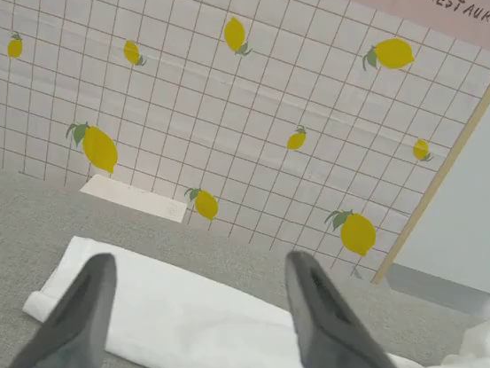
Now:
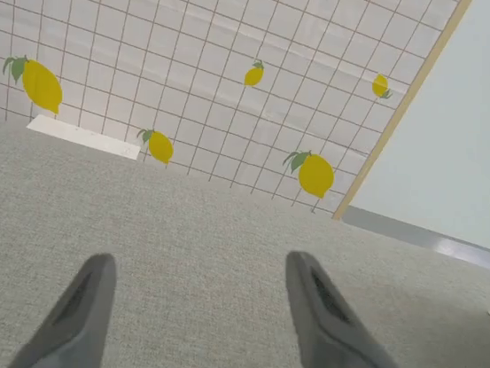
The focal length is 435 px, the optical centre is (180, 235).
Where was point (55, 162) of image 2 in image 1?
[122, 230]
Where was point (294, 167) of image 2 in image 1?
[336, 225]
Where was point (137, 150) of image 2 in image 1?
[184, 207]
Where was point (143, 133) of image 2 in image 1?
[191, 191]
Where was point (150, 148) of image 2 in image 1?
[196, 205]
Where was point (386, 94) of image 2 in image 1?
[427, 157]
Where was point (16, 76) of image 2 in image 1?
[77, 140]
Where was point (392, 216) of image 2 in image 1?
[438, 274]
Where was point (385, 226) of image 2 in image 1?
[430, 284]
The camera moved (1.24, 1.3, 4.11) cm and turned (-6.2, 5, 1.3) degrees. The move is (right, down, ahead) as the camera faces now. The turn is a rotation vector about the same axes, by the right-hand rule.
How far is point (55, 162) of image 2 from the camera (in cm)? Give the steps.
Match in image 1: (122, 230)
Lens distortion: small
Without the rotation = (122, 230) rotated by (6.2, -5, -1.3) degrees = (82, 184)
Parallax in x = 82 - 55 = 27 px
Pixels from centre = 82 - 180 = -98 px
Depth = (focal length * move right - pixels from centre * move ahead) / parallax = (435 * 1.24 - (-98) * 4.11) / 27 = (539.4 - (-402.78)) / 27 = 942.18 / 27 = 34.9 cm
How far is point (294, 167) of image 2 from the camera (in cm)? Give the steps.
Match in image 1: (336, 225)
Lens distortion: small
Without the rotation = (336, 225) rotated by (6.2, -5, -1.3) degrees = (295, 175)
Parallax in y = 175 - 167 = 8 px, too small to triangulate
Depth ~ 92.7 cm
